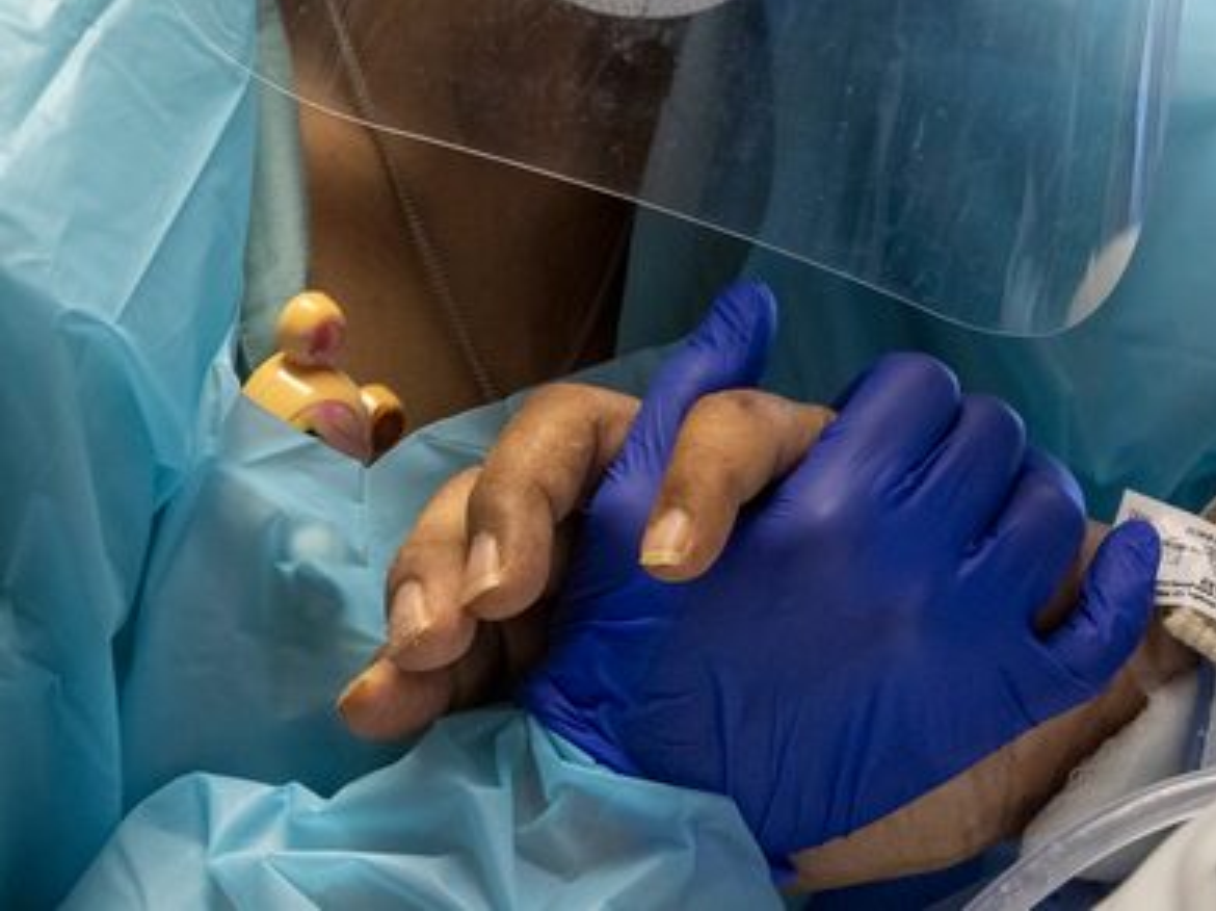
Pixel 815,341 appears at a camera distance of 36.5 inches.
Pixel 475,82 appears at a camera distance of 33.3 inches.
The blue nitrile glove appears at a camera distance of 30.9 inches.
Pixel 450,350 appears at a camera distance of 35.8 inches.
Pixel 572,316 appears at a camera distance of 36.7 inches.
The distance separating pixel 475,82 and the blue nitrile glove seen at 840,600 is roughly 5.0 inches.
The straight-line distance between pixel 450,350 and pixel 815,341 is 3.1 inches.
